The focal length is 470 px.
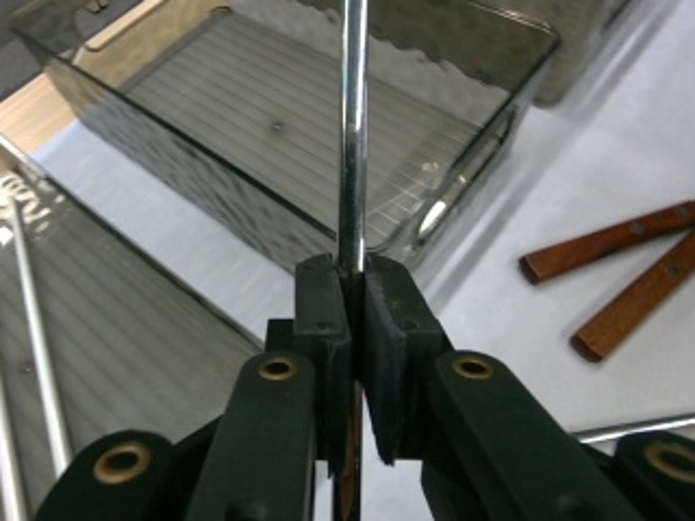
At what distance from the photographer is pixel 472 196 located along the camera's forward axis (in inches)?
10.70

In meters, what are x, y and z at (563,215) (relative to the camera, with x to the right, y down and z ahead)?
(0.118, -0.025, 0.269)

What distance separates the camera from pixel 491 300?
9.70 inches

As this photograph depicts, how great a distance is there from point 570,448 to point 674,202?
26.9 centimetres

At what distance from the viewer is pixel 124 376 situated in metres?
0.23

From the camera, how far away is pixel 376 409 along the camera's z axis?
0.08 metres

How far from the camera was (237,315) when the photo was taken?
24.4 cm

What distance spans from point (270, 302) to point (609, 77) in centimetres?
26.4

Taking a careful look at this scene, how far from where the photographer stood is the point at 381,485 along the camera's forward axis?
20.6 cm

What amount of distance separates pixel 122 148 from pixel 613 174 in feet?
0.97

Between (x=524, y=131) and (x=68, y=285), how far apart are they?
28.6cm

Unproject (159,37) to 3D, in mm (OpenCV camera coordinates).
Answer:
(-141, -167, 339)

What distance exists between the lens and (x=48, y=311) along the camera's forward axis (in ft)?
0.80

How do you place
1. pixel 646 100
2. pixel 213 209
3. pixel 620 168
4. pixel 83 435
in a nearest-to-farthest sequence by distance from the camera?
pixel 83 435 → pixel 213 209 → pixel 620 168 → pixel 646 100

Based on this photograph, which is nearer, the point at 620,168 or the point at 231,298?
the point at 231,298

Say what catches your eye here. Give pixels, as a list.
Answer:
- thin metal rod (350, 131)

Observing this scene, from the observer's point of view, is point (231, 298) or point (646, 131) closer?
point (231, 298)

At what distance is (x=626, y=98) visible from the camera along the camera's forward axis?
0.31 meters
